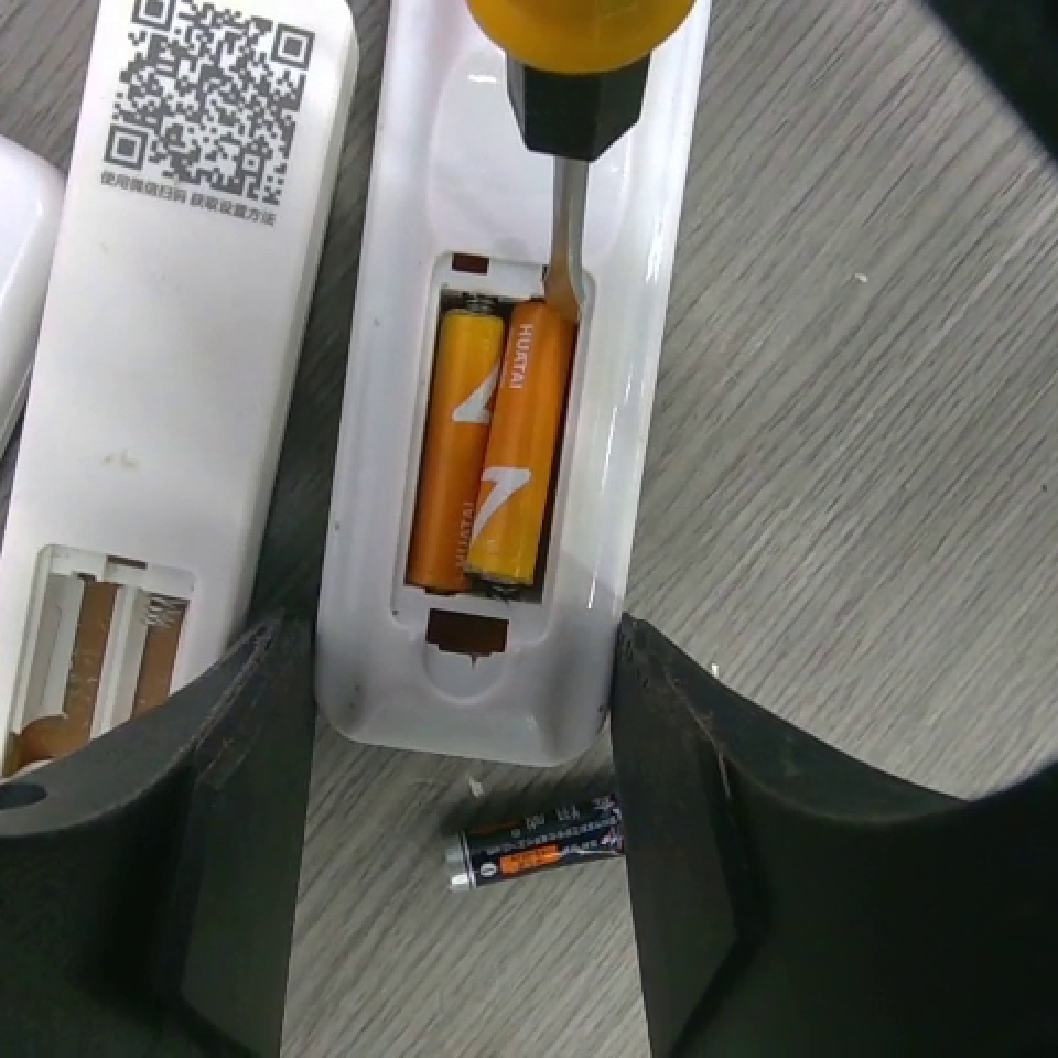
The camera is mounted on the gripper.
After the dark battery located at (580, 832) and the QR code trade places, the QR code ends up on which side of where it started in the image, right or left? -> right
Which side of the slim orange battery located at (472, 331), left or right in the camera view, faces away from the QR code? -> right
